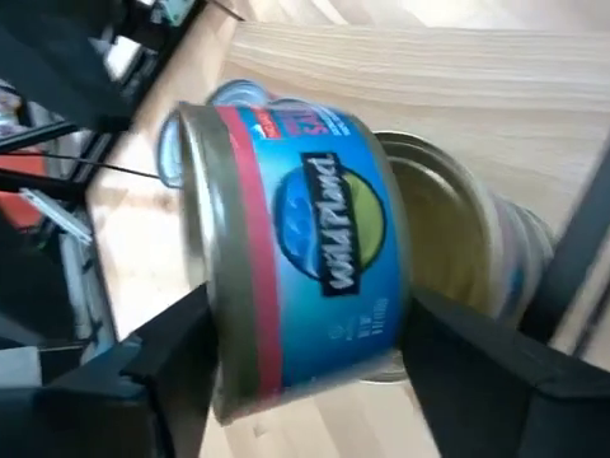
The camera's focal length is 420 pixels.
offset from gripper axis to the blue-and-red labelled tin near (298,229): left by 5 mm and up by 27 mm
